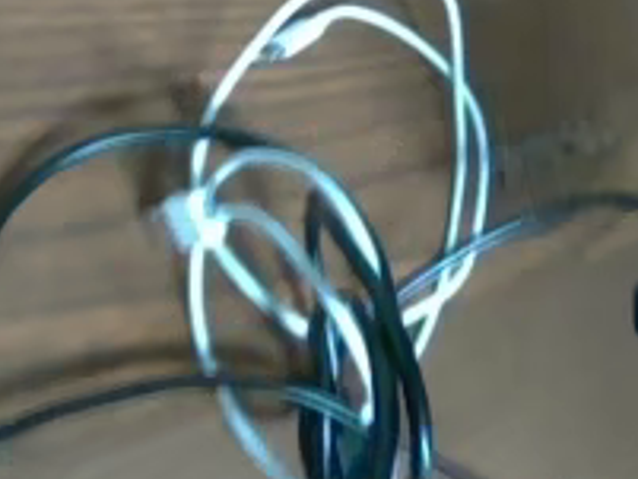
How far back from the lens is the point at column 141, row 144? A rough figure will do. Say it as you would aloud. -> two hundred seventy-seven millimetres
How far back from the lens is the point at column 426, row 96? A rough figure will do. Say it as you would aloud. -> three hundred sixty-one millimetres
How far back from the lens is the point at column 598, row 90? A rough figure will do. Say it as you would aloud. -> four hundred thirty-three millimetres
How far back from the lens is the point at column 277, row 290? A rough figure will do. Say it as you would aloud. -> three hundred two millimetres
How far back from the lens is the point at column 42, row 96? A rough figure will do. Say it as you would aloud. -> two hundred fifty-nine millimetres
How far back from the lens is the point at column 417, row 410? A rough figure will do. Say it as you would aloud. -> three hundred three millimetres
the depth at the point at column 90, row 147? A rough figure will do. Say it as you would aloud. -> two hundred sixty-one millimetres
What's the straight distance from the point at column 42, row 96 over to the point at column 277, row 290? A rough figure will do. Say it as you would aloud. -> eighty-nine millimetres
